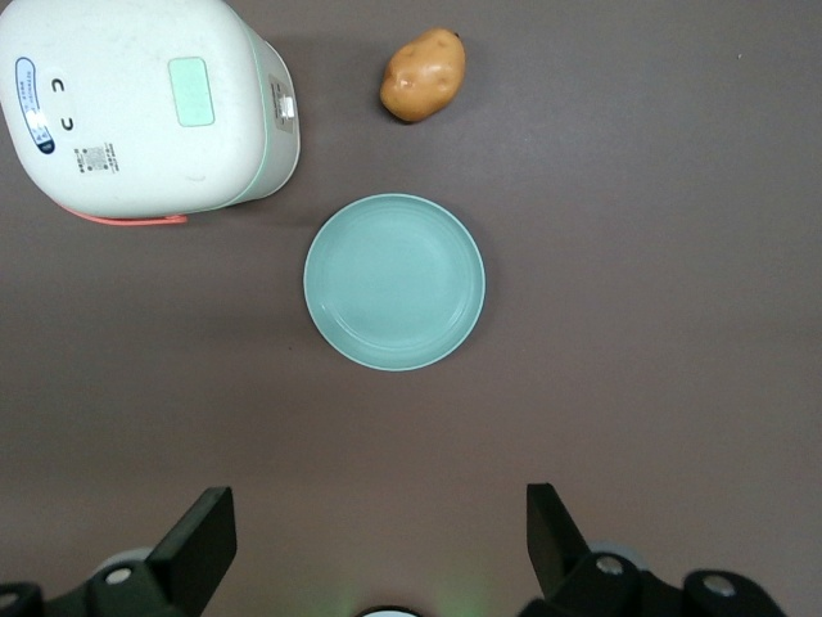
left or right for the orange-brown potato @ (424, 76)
right
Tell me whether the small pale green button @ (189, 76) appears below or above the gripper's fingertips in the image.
above
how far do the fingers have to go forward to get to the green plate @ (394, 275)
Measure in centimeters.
40.5
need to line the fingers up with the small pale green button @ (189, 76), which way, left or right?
left
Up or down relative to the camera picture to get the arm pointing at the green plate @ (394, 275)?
up
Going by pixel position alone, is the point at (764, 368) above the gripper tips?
yes
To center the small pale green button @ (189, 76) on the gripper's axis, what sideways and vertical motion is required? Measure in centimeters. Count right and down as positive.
-14.8, -18.9
